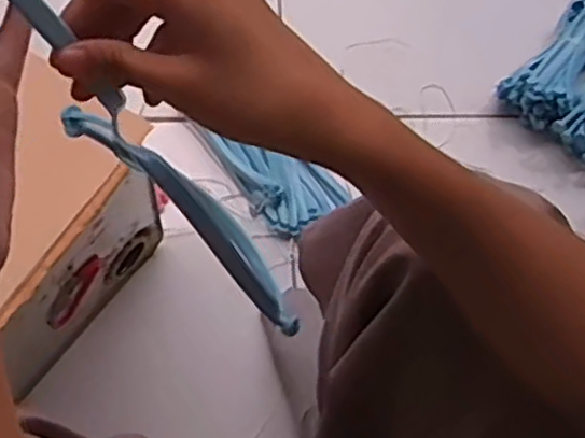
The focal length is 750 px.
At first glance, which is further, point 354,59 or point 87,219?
point 354,59

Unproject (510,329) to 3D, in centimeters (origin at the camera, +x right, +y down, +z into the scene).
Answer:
(9.3, 4.8, 33.4)

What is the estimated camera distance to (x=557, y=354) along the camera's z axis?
0.335 meters

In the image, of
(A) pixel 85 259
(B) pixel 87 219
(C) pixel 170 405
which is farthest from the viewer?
(C) pixel 170 405

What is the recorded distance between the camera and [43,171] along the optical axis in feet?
2.217

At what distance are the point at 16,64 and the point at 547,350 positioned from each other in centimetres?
25.6

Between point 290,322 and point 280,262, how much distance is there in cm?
31.7

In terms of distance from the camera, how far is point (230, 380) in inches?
28.43

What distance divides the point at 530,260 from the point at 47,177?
19.33 inches

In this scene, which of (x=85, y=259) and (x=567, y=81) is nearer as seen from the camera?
(x=85, y=259)

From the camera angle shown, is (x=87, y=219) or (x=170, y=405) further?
(x=170, y=405)

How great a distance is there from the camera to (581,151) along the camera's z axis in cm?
79.6

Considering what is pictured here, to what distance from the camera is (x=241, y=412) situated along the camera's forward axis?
71.0 centimetres

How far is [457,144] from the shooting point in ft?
2.961

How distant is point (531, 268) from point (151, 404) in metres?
0.483

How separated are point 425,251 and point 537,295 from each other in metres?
0.049

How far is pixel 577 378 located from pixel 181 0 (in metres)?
0.232

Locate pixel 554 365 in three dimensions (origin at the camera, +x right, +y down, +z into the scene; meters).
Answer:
(0.113, 0.063, 0.338)

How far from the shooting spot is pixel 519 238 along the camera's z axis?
31.2cm

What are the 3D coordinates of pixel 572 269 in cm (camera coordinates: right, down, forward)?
(11.5, 2.1, 32.0)

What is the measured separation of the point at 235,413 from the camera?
71.0 centimetres

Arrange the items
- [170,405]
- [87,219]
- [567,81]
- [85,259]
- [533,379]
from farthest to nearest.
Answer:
1. [567,81]
2. [170,405]
3. [85,259]
4. [87,219]
5. [533,379]

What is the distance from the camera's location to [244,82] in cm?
27.2
